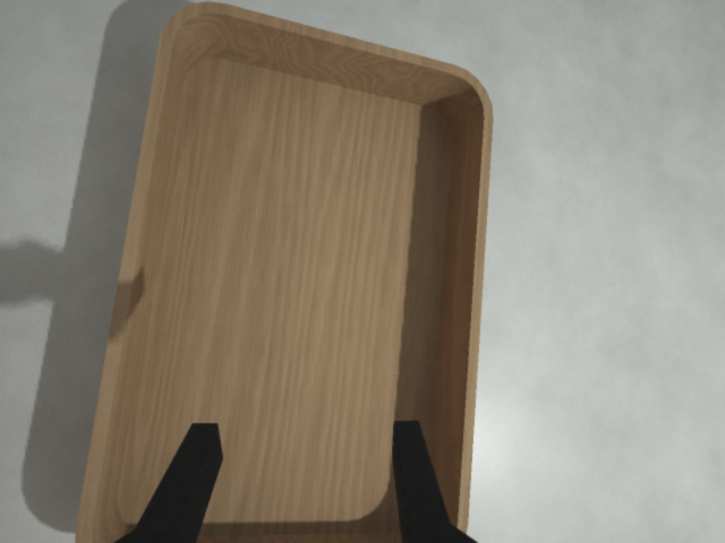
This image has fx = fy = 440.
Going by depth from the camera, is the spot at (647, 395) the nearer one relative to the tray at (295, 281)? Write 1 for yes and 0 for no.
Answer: 0
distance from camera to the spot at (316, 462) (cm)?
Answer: 22
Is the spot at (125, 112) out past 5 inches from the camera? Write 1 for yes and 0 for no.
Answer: 1
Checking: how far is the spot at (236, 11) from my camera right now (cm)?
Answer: 20
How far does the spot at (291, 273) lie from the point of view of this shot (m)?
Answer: 0.23
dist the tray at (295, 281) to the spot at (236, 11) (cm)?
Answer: 13
